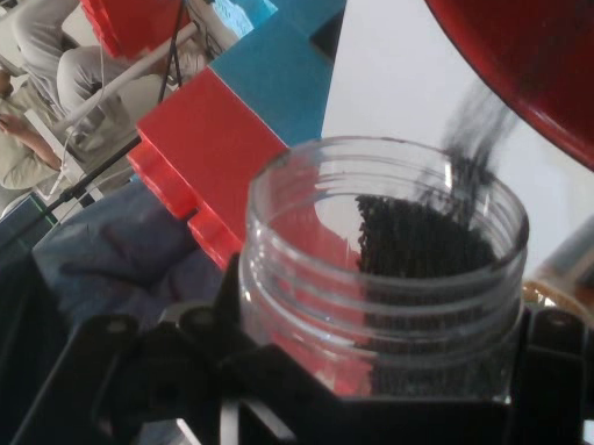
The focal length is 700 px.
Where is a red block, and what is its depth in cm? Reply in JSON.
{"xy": [205, 145], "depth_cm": 102.7}
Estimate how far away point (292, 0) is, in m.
1.101
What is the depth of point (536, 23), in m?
0.210
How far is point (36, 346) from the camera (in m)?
1.058
